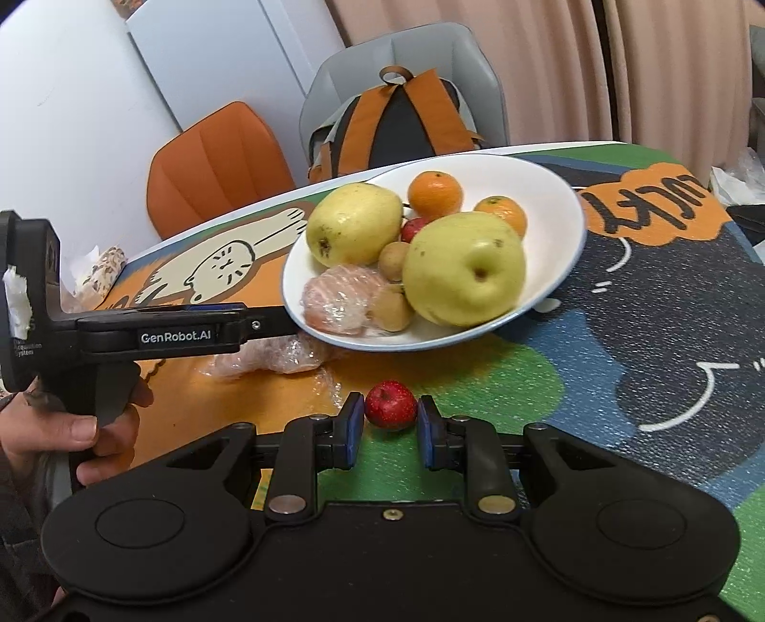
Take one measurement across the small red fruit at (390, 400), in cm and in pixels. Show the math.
Real span: about 2.1 cm
Edge pixels: (390, 380), (390, 429)
Apparent span = 429 - 380 = 49 px
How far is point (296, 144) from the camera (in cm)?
99.6
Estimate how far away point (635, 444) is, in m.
0.130
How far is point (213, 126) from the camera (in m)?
0.891
